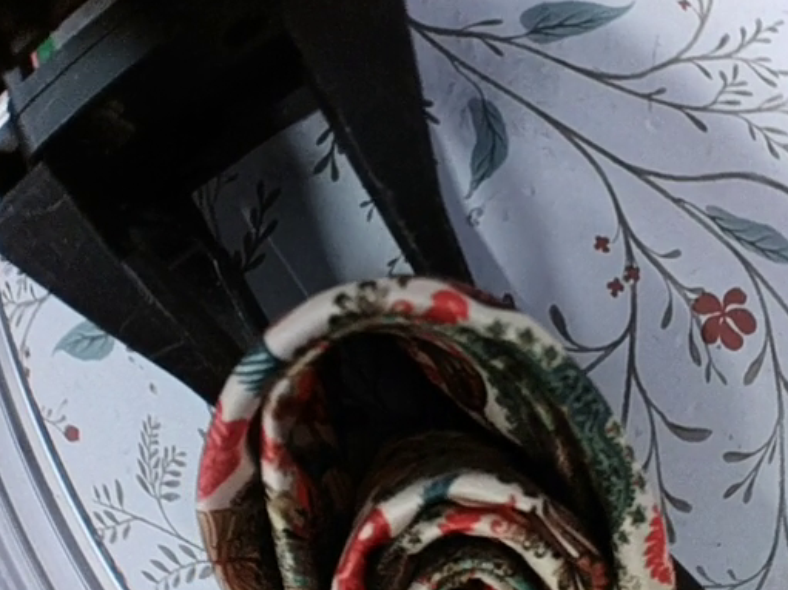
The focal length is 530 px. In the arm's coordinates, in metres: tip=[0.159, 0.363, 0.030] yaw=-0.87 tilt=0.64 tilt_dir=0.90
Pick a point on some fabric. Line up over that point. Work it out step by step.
Fabric: pixel (423, 489)
Going straight down, the gripper lands at: (478, 554)
Offset right in the picture ≈ -0.001 m
Offset up in the picture ≈ 0.022 m
Picture right, in the arm's axes = (cos(yaw), sin(yaw)) = (cos(-0.87), sin(-0.87)) = (0.645, -0.764)
Picture up, in the arm's axes = (-sin(yaw), cos(yaw)) = (0.764, 0.645)
Move = offset right · picture right + offset up · picture up = -0.001 · (0.645, -0.764) + 0.022 · (0.764, 0.645) = (0.016, 0.015) m
Target = tip + move = (0.159, 0.363) + (0.016, 0.015) = (0.175, 0.378) m
Distance to move = √(0.016² + 0.015²) = 0.022 m
Lined up to begin with (within 0.02 m)? 0.022 ≥ 0.02, so no
